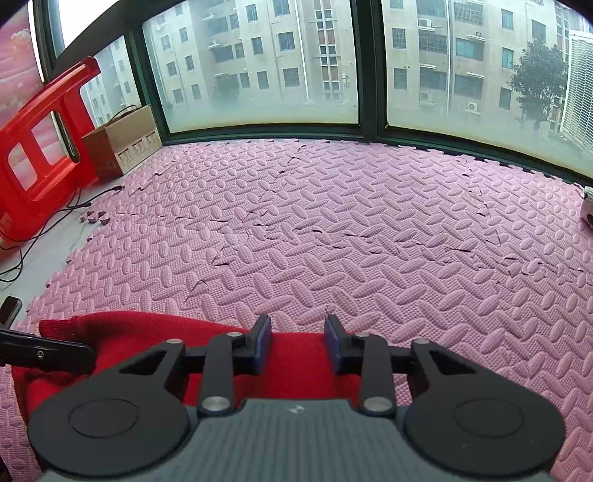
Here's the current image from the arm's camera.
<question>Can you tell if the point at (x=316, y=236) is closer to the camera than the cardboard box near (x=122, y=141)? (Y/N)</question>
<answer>Y</answer>
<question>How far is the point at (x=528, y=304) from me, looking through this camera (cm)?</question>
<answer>Approx. 19.0cm</answer>
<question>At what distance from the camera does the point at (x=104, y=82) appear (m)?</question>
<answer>Approx. 0.622m</answer>
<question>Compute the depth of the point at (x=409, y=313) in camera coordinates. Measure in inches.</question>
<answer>Approx. 8.3in</answer>
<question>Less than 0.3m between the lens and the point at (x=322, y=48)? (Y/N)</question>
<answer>N</answer>
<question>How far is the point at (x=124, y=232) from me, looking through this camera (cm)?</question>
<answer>Approx. 36.6cm</answer>
